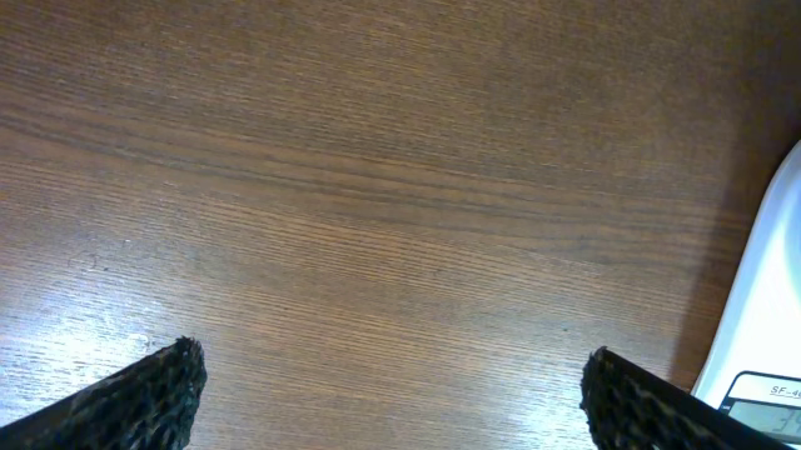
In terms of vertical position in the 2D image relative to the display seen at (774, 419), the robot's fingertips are further up.
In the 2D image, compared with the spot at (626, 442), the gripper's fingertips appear higher.
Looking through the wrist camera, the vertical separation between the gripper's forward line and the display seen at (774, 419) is 4.7 inches down.
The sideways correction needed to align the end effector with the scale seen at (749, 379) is 7.2 inches to the right.
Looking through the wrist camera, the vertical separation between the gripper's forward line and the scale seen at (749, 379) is 3.7 inches down.
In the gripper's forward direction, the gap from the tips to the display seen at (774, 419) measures 3.2 inches.
